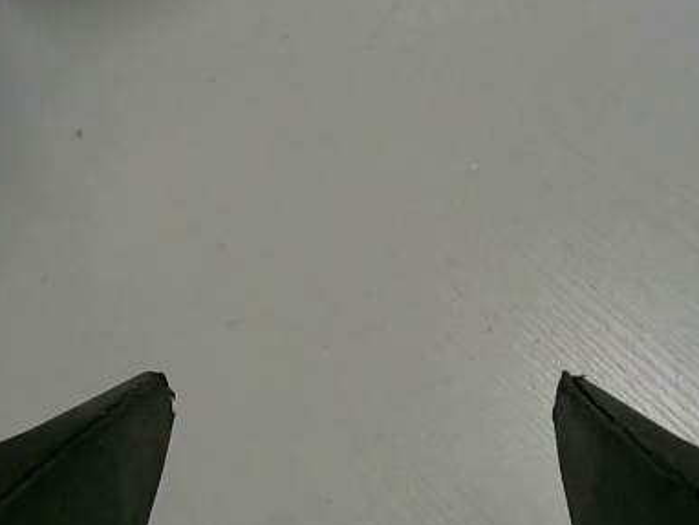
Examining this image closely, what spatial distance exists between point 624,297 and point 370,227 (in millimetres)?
136

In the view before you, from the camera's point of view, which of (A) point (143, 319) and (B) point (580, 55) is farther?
(A) point (143, 319)

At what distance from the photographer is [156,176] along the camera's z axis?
45.8 cm

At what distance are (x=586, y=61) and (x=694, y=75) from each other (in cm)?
5.5

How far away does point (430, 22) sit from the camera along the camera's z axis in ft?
1.41

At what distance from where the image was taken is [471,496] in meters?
0.31

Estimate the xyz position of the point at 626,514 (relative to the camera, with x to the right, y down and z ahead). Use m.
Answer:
(0.040, 0.037, 0.100)

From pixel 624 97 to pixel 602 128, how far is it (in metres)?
0.02

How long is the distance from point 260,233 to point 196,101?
0.12 m

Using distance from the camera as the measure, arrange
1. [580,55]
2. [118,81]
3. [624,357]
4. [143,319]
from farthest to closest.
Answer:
[118,81]
[143,319]
[580,55]
[624,357]

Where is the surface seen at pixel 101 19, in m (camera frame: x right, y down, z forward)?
(-0.180, -0.177, 0.545)

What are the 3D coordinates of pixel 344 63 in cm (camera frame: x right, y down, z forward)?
(-0.2, -11.9, 44.0)

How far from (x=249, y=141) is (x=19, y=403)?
0.20m

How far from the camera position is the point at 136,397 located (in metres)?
0.13

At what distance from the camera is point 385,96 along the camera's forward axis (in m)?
0.42

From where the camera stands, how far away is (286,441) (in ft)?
1.15

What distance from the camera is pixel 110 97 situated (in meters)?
0.51

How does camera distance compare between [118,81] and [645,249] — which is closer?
[645,249]

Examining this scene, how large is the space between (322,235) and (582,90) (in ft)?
0.51

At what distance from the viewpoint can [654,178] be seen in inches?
13.29

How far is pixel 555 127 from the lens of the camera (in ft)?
1.21

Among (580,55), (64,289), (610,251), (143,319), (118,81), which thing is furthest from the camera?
(118,81)

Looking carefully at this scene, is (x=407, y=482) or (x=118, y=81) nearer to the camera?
(x=407, y=482)
